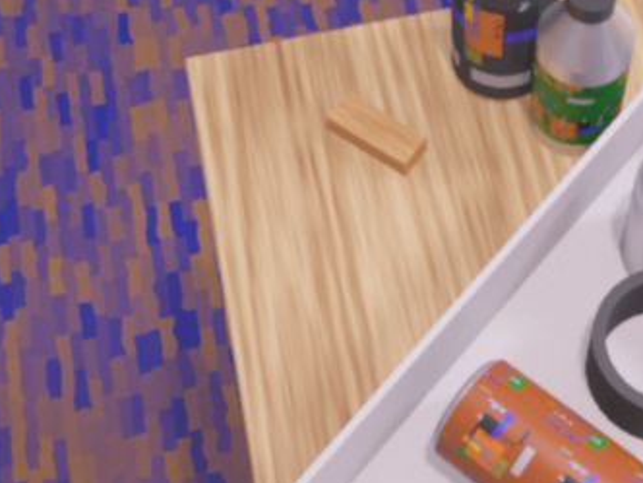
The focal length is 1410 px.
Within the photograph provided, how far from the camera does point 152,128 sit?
193.7 centimetres

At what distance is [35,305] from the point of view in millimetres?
1827

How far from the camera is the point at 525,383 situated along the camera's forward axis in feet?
2.572

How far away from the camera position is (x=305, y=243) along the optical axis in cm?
90.3

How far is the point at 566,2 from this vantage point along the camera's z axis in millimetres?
813

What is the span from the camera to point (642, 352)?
2.779 ft

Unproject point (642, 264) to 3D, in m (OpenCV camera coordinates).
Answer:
(0.194, 0.014, 0.843)

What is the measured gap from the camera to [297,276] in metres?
0.893

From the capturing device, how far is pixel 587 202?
2.904ft

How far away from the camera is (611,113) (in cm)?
88.0
